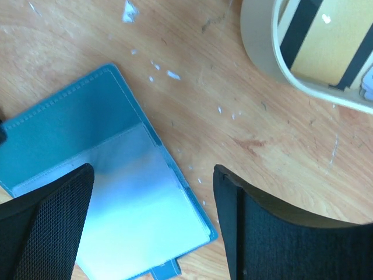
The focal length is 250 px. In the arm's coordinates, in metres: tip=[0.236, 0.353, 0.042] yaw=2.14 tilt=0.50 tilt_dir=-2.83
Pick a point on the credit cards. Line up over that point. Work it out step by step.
Credit cards: pixel (338, 34)
Where the gripper would land: (151, 163)
Error right in the picture ~ 0.108 m
Error up in the picture ~ 0.077 m
Picture right, in the arm's axes = (cos(yaw), sin(yaw)) = (cos(2.14), sin(2.14)) = (-0.539, 0.842)
Picture up, in the arm's axes = (-sin(yaw), cos(yaw)) = (-0.842, -0.539)
Move = error right * picture right + error up * picture up = 0.108 * (-0.539, 0.842) + 0.077 * (-0.842, -0.539) = (-0.123, 0.049) m
Goal = tip + move = (0.236, 0.353) + (-0.123, 0.049) = (0.113, 0.402) m
Length of the move = sqrt((-0.123)**2 + 0.049**2) = 0.132 m
Lined up before moving (within 0.02 m)? 0.132 >= 0.02, so no
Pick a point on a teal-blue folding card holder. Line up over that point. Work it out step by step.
Teal-blue folding card holder: pixel (82, 117)
Where the gripper would land: (151, 163)
Error right in the picture ~ -0.039 m
Error up in the picture ~ 0.031 m
Picture right, in the arm's axes = (cos(yaw), sin(yaw)) = (cos(2.14), sin(2.14)) = (-0.539, 0.842)
Picture up, in the arm's axes = (-sin(yaw), cos(yaw)) = (-0.842, -0.539)
Move = error right * picture right + error up * picture up = -0.039 * (-0.539, 0.842) + 0.031 * (-0.842, -0.539) = (-0.005, -0.050) m
Goal = tip + move = (0.236, 0.353) + (-0.005, -0.050) = (0.231, 0.303) m
Length of the move = sqrt((-0.005)**2 + (-0.050)**2) = 0.050 m
Lined up before moving (within 0.02 m)? 0.050 >= 0.02, so no
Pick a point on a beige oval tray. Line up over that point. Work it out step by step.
Beige oval tray: pixel (257, 34)
Where the gripper would land: (151, 163)
Error right in the picture ~ 0.049 m
Error up in the picture ~ 0.076 m
Picture right, in the arm's axes = (cos(yaw), sin(yaw)) = (cos(2.14), sin(2.14)) = (-0.539, 0.842)
Picture up, in the arm's axes = (-sin(yaw), cos(yaw)) = (-0.842, -0.539)
Move = error right * picture right + error up * picture up = 0.049 * (-0.539, 0.842) + 0.076 * (-0.842, -0.539) = (-0.090, 0.000) m
Goal = tip + move = (0.236, 0.353) + (-0.090, 0.000) = (0.146, 0.353) m
Length of the move = sqrt((-0.090)**2 + 0.000**2) = 0.090 m
Lined up before moving (within 0.02 m)? 0.090 >= 0.02, so no
